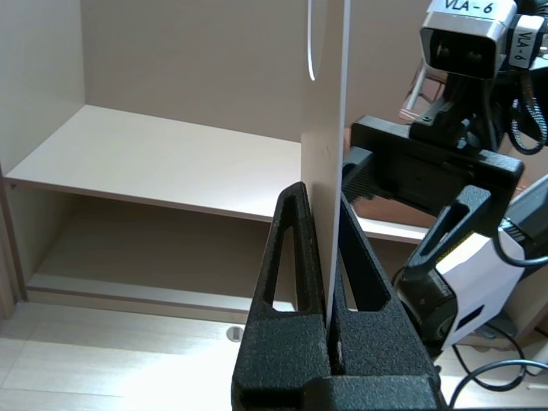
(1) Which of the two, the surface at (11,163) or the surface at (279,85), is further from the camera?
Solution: The surface at (279,85).
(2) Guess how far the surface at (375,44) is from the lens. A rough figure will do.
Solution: I'd estimate 1192 mm.
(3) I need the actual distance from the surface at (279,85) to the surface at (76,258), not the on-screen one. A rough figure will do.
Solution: My estimate is 825 mm.
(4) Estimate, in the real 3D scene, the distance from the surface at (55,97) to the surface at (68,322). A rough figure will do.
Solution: Around 602 mm.
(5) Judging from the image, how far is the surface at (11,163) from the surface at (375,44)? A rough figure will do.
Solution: It comes to 1046 mm.
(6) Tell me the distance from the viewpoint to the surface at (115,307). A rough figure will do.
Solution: Looks like 1073 mm.
